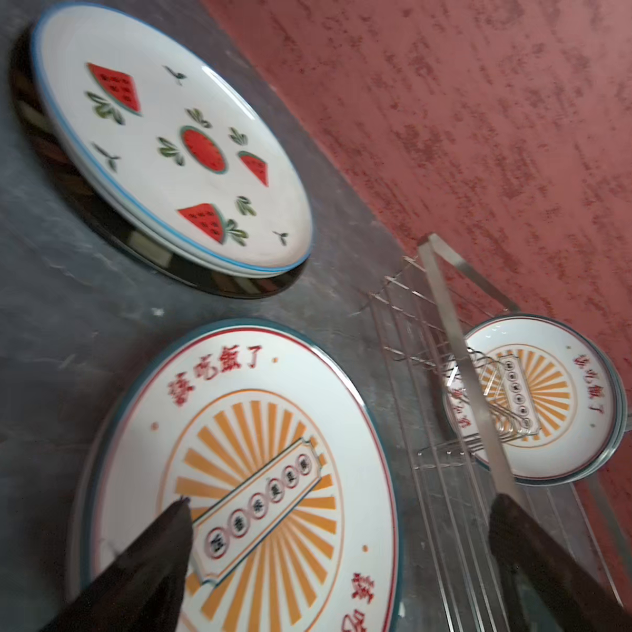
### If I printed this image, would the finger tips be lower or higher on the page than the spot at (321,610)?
higher

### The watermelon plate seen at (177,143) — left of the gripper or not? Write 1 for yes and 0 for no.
1

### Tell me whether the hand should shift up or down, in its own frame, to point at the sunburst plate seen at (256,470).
down

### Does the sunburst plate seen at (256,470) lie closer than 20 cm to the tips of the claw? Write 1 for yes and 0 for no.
1

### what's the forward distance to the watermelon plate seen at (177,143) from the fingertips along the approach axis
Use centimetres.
approx. 22.2 cm

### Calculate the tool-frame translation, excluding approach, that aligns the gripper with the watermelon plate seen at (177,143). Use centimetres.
11.5 cm to the left, then 7.6 cm up

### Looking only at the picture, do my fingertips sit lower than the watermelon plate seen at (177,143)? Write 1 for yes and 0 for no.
1

